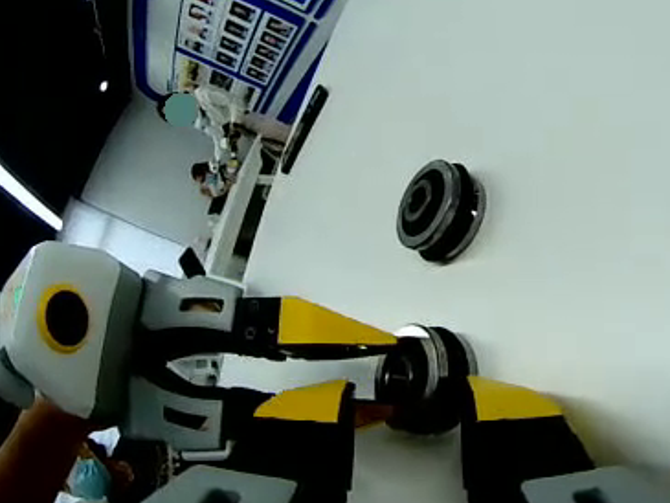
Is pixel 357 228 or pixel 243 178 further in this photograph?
pixel 243 178

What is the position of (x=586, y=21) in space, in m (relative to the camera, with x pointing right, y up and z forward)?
(0.103, 0.096, 0.117)

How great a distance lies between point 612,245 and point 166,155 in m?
4.507

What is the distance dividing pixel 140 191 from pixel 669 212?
4.490 m

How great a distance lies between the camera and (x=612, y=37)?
0.337 feet

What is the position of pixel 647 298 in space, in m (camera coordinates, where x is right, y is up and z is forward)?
(0.078, -0.015, 0.076)

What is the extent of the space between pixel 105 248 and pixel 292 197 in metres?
4.048

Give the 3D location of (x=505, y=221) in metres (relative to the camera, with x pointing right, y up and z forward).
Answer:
(0.065, 0.011, 0.138)

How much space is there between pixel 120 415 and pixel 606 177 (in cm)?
21.3

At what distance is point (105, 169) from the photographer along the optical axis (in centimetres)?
380.9

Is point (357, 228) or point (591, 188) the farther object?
point (357, 228)

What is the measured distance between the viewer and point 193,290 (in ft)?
0.566

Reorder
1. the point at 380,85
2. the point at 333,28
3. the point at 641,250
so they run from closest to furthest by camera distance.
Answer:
the point at 641,250 < the point at 380,85 < the point at 333,28

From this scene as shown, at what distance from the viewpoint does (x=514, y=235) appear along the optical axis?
0.131 meters

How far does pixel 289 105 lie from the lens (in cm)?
340.6

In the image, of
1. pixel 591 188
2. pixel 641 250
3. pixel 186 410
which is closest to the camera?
pixel 641 250

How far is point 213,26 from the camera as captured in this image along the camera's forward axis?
263.4 centimetres

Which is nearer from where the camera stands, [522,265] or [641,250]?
[641,250]

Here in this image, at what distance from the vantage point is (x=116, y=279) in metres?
0.150

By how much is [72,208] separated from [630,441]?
15.516ft

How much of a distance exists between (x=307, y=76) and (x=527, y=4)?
3.119 m

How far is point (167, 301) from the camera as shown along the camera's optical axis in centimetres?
17.2

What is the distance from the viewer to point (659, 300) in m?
0.072
